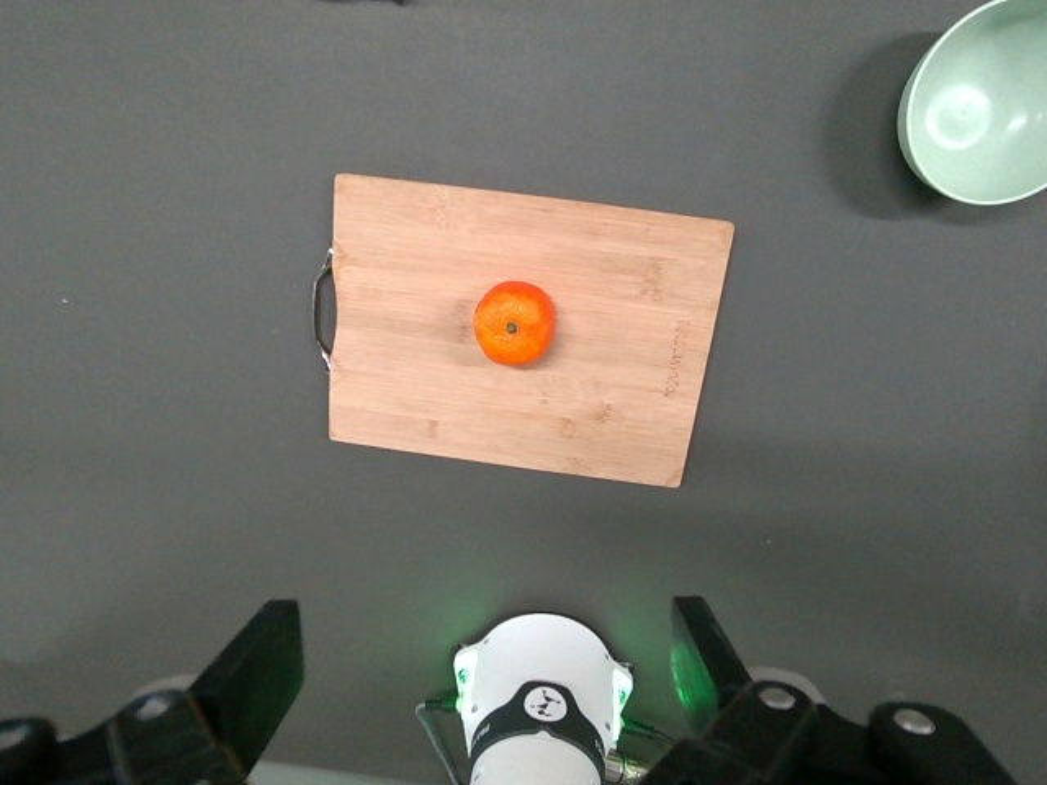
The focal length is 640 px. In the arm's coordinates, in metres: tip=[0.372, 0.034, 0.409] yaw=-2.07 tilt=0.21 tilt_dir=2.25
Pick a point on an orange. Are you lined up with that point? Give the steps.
Orange: pixel (514, 318)
Going straight down, the gripper lands at: (553, 341)
Error right in the picture ~ -0.027 m
Error up in the picture ~ 0.029 m
Picture right, in the arm's axes = (cos(yaw), sin(yaw)) = (cos(-2.07), sin(-2.07)) = (-0.479, -0.878)
Picture up, in the arm's axes = (-sin(yaw), cos(yaw)) = (0.878, -0.479)
Move = error right * picture right + error up * picture up = -0.027 * (-0.479, -0.878) + 0.029 * (0.878, -0.479) = (0.038, 0.010) m
New position = tip + move = (0.372, 0.034) + (0.038, 0.010) = (0.410, 0.044) m
Length of the move = sqrt(0.038**2 + 0.010**2) = 0.039 m
Lined up (within 0.02 m)? 0.039 >= 0.02, so no
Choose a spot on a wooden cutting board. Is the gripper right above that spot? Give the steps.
Wooden cutting board: pixel (606, 408)
Going straight down, the gripper lands at: (553, 341)
Error right in the picture ~ 0.046 m
Error up in the picture ~ -0.061 m
Picture right, in the arm's axes = (cos(yaw), sin(yaw)) = (cos(-2.07), sin(-2.07)) = (-0.479, -0.878)
Picture up, in the arm's axes = (-sin(yaw), cos(yaw)) = (0.878, -0.479)
Move = error right * picture right + error up * picture up = 0.046 * (-0.479, -0.878) + (-0.061) * (0.878, -0.479) = (-0.076, -0.011) m
New position = tip + move = (0.372, 0.034) + (-0.076, -0.011) = (0.296, 0.023) m
Length of the move = sqrt((-0.076)**2 + (-0.011)**2) = 0.077 m
Lined up (within 0.02 m)? 0.077 >= 0.02, so no
